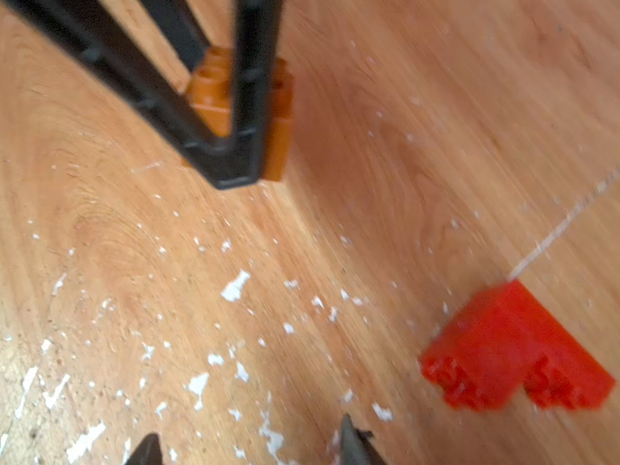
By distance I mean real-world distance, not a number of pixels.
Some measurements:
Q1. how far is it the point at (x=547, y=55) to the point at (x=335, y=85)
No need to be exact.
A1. 0.19 m.

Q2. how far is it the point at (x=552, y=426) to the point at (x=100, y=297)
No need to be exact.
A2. 0.26 m.

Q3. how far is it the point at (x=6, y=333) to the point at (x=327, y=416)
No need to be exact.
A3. 0.18 m.

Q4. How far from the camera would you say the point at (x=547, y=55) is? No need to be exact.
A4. 0.33 m.

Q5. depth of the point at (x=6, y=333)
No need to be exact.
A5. 0.16 m.

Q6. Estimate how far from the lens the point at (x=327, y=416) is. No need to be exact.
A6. 0.18 m.

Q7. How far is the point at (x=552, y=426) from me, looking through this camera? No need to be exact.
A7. 0.21 m.

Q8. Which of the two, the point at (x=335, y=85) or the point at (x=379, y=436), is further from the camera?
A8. The point at (x=335, y=85).

